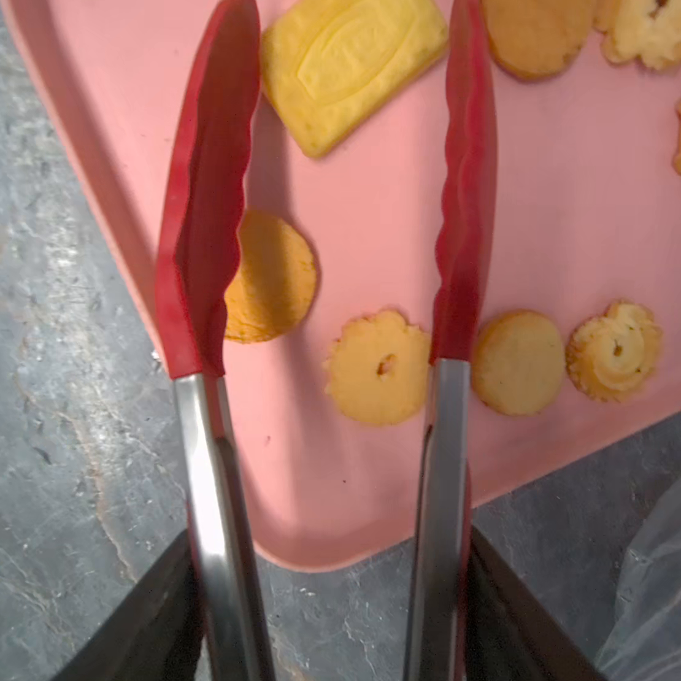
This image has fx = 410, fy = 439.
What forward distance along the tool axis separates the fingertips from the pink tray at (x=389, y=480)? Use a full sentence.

To be level with the pink tray at (x=389, y=480), the gripper must still advance 61 mm.

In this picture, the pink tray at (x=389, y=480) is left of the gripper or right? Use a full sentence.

From the hand's current position, the pink tray at (x=389, y=480) is to the right.

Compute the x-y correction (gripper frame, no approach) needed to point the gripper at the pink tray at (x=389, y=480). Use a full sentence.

To center the pink tray at (x=389, y=480) on the tool axis, the gripper moves 23 mm to the right and 39 mm down.

